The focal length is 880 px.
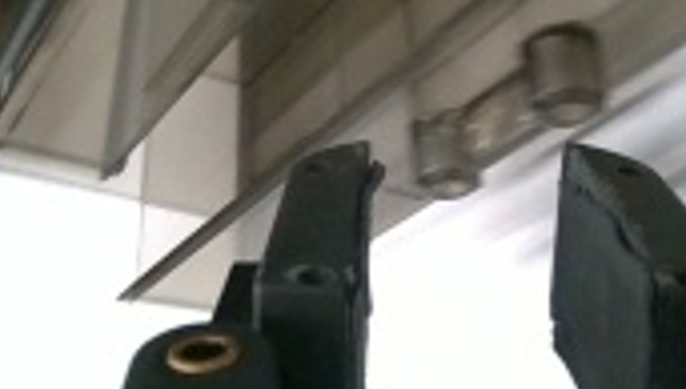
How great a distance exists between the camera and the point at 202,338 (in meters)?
0.07

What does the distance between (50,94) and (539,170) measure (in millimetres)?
101

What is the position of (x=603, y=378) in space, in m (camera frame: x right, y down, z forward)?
(0.024, 0.017, 0.080)

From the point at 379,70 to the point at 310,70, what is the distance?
1.25 inches

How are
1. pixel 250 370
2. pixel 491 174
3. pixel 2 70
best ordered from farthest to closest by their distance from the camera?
pixel 2 70, pixel 491 174, pixel 250 370

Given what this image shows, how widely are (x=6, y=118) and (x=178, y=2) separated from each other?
0.189 feet

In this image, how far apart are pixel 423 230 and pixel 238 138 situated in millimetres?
87

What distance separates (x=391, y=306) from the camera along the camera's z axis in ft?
0.55

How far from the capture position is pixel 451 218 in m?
0.16

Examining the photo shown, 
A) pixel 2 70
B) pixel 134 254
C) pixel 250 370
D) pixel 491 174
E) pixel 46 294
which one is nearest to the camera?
pixel 250 370

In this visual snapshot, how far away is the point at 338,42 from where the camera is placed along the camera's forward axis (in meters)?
0.20

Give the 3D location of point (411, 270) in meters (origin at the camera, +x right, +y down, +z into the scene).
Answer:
(0.013, 0.014, 0.164)

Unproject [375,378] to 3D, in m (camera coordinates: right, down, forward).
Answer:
(0.006, 0.035, 0.168)

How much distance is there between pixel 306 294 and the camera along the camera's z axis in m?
0.07

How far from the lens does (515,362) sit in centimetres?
13.6

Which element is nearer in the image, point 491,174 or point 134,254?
point 491,174

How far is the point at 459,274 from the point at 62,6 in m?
0.08

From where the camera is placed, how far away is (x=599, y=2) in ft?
0.44

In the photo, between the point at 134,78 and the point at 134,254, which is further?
the point at 134,254

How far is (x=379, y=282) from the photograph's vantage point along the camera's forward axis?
6.77 inches

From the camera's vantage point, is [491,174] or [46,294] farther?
[46,294]

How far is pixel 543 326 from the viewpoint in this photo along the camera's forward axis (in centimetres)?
13.2

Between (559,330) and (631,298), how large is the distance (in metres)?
0.02
